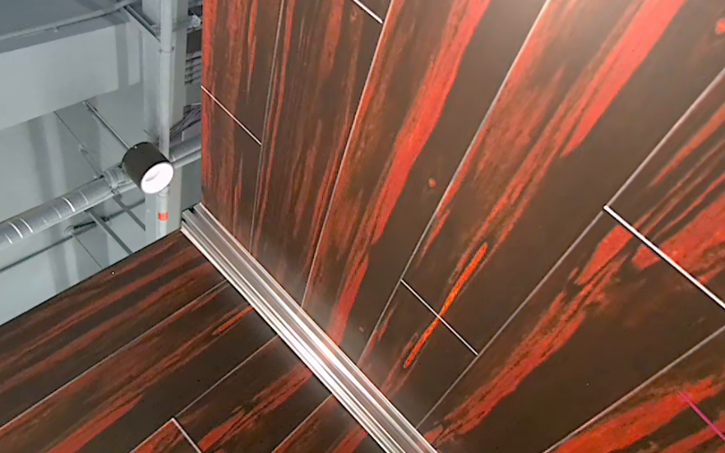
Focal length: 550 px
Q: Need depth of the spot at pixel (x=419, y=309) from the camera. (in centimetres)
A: Looks like 61 cm.
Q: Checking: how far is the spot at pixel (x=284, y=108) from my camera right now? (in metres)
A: It's about 0.60 m away.
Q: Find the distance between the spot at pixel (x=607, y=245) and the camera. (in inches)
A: That's 16 in.
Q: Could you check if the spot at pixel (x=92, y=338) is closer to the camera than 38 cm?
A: No
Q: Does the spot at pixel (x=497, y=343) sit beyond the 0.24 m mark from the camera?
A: Yes
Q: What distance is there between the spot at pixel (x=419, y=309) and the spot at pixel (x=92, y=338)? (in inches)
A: Roughly 17 in in a straight line.
